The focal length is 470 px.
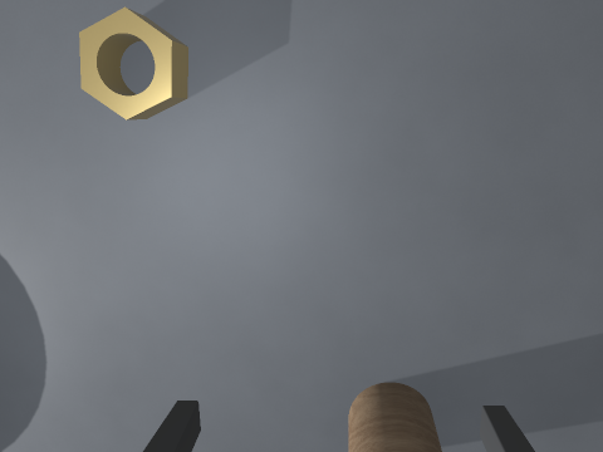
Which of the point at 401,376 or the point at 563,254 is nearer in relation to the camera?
the point at 563,254

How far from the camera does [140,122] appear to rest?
0.22 meters

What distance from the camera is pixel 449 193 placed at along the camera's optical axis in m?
0.21

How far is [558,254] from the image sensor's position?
8.49 inches

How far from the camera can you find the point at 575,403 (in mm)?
232

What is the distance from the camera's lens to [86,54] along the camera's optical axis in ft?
0.65

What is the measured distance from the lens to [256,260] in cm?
23.2

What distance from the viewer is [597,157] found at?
8.02 inches

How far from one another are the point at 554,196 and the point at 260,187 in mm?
137

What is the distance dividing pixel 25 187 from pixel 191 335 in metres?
0.11

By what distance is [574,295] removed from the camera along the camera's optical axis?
219mm

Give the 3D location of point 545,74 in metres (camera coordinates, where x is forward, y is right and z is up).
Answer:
(0.198, 0.106, 0.066)

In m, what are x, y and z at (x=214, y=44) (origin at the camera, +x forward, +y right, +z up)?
(0.210, -0.039, 0.081)

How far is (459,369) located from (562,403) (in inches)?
2.21

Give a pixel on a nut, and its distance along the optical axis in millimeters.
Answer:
(107, 64), 206 millimeters

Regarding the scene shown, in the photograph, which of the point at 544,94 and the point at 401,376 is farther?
the point at 401,376

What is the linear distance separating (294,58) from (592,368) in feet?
0.69
